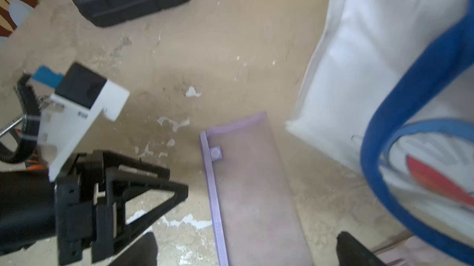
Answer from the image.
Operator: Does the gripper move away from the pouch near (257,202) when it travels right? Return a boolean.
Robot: false
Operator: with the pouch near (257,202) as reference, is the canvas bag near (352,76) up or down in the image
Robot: up
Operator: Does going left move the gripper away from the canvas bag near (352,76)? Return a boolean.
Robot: true
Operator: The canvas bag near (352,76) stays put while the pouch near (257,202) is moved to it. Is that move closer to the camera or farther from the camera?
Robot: closer
